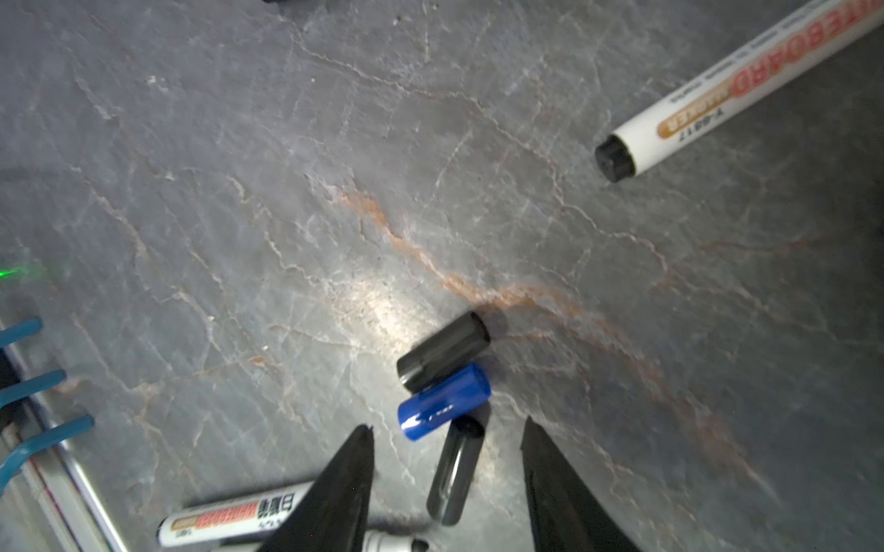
Prompt: So that the arms' paths don't cross, which object should the left-hand arm in the image handle, the black cap at (615,162) or the blue pen cap at (449,399)?
Response: the blue pen cap

Prompt: Filling the blank in 'the black cap at (615,162) is to the ___ of the blue pen cap at (449,399)', which word makes it true, right or left?
Response: right

